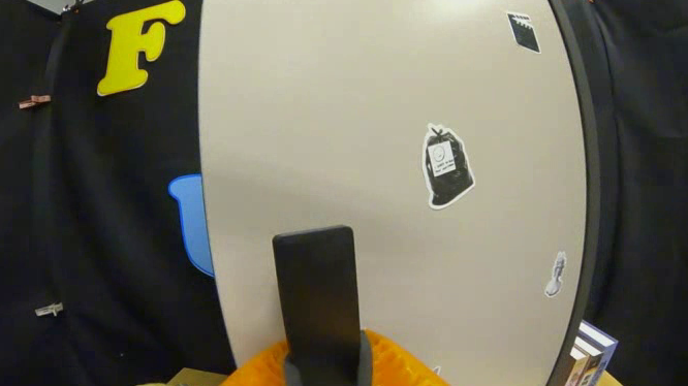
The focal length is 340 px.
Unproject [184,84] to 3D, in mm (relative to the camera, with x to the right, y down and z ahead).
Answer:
(-389, -307, 725)

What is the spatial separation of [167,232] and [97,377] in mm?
558

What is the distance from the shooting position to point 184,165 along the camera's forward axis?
2.420ft

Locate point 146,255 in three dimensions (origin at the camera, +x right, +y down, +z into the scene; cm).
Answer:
(-50.1, 18.3, 74.4)

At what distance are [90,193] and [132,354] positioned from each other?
0.515 metres

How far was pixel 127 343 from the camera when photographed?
2.272ft

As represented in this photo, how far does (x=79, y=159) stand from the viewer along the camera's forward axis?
0.713 metres

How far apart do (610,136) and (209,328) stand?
4.261ft

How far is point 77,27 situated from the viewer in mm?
690

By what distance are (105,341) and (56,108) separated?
0.782 meters

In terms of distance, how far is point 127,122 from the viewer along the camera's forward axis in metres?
0.726

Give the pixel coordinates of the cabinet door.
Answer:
[378, 64]

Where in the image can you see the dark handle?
(316, 291)

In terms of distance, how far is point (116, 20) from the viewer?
695 millimetres

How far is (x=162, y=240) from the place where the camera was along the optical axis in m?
0.746

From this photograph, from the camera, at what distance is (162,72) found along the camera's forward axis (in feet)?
2.366
